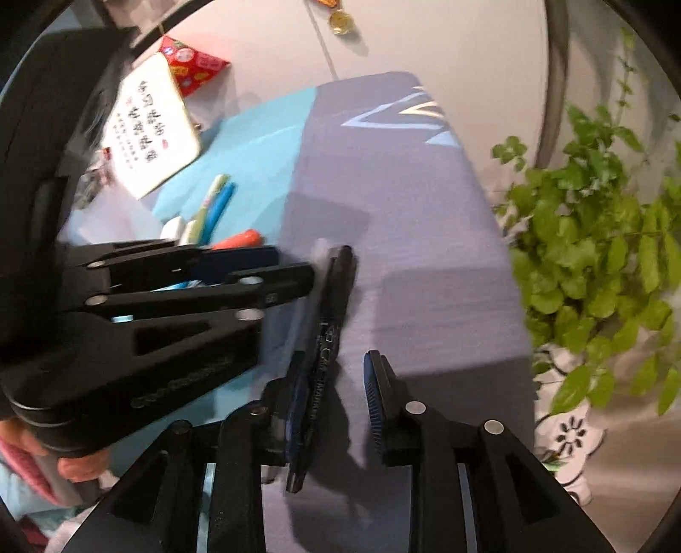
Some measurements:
How much farther the purple-grey cloth at (404, 204) is than the surface at (388, 417) from the camera: 9.7 centimetres.
Checking the surface at (155, 474) against the surface at (190, 178), the one with less depth is the surface at (155, 474).
The purple-grey cloth at (404, 204) lies at a distance from the surface at (222, 96) of about 67.8 centimetres.
